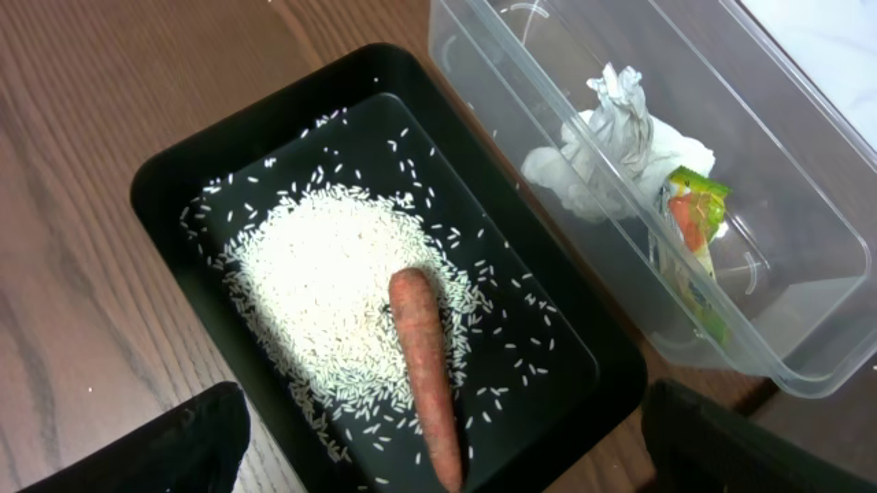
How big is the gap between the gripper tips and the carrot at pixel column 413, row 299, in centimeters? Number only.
16.3

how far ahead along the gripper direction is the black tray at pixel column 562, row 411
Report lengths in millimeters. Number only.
133

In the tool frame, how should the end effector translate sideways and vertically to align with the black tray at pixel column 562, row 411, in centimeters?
right: 7.6; down: 14.2

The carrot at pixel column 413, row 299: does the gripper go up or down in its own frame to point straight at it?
down

